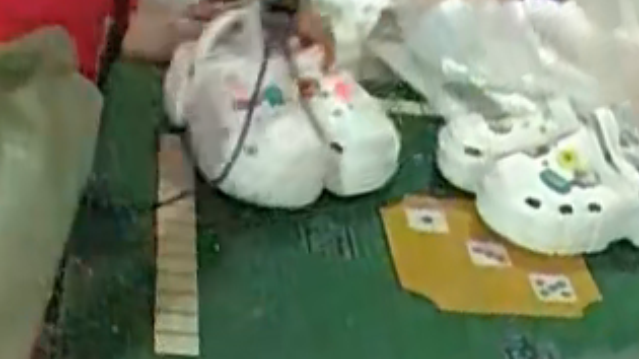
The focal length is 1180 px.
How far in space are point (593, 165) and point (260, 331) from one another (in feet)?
1.304

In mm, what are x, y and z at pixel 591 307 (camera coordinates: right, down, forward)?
(270, 127, 1163)

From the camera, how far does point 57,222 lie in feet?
3.185

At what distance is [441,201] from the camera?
1.309 metres

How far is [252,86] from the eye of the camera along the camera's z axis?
1.206 m

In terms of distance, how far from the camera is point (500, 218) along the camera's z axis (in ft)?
4.227

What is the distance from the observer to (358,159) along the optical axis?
4.018 ft

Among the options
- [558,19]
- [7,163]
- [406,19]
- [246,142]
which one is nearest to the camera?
[7,163]

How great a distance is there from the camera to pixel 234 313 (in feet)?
3.955

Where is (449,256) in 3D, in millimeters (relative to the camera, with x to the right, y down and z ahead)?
(140, 83, 1267)

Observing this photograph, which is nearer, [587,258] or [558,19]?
[587,258]

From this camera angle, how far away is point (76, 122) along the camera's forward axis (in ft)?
3.208

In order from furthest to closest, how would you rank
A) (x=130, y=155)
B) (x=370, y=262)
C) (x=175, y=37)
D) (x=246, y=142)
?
(x=175, y=37)
(x=370, y=262)
(x=246, y=142)
(x=130, y=155)

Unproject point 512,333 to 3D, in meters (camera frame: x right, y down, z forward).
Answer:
(0.187, 0.149, 1.136)

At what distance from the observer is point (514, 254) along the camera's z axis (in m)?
1.265

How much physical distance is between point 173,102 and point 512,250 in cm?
40.4

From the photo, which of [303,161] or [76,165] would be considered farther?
[303,161]

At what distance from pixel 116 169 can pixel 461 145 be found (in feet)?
1.377

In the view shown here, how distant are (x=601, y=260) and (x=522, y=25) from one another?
2.342 ft

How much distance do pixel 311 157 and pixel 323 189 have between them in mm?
60

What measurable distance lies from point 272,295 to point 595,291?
1.105 feet

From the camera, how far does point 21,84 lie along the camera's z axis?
3.040 feet
